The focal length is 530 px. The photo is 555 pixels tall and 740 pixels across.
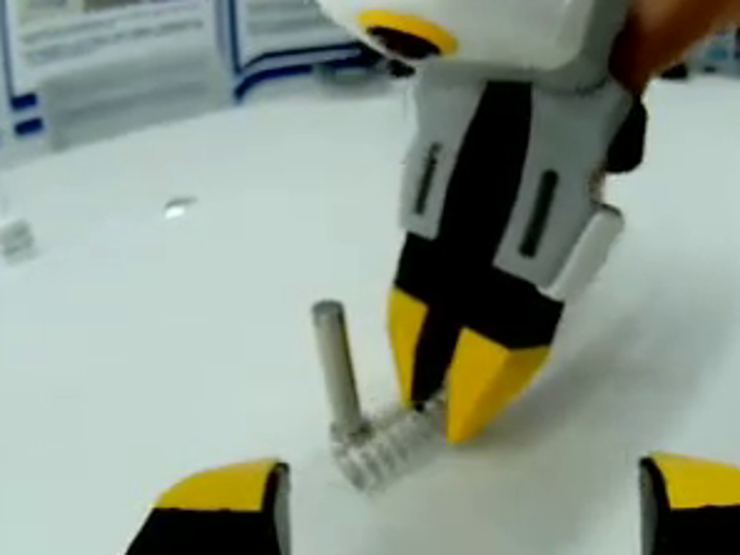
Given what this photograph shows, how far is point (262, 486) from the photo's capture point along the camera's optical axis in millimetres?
102

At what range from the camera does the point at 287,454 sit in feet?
0.642

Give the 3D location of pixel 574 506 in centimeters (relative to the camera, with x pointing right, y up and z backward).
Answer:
(6.5, -7.9, -15.6)

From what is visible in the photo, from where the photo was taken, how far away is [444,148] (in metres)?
0.179

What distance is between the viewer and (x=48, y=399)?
229mm

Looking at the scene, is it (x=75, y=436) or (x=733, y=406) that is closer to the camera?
(x=733, y=406)

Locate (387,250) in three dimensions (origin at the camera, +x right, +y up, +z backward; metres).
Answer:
(0.012, 0.018, -0.355)

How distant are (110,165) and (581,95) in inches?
28.36

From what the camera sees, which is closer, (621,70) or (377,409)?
(621,70)

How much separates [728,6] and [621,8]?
62mm

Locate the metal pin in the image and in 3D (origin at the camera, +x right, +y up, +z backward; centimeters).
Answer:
(330,354), at (-1.4, -2.6, -18.1)

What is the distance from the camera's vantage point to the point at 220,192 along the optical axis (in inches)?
20.27

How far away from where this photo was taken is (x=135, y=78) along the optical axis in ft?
3.154

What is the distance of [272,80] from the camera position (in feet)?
7.622

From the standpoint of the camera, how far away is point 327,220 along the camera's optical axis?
41.9 centimetres

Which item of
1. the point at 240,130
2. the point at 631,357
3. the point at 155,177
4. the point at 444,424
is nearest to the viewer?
the point at 444,424

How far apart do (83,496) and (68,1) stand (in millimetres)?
2121

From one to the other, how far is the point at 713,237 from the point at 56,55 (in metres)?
2.161
